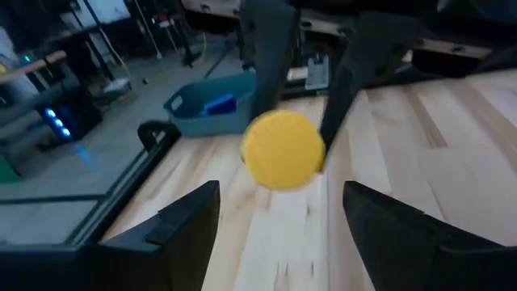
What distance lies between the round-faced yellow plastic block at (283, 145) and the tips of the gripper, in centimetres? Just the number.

2.4

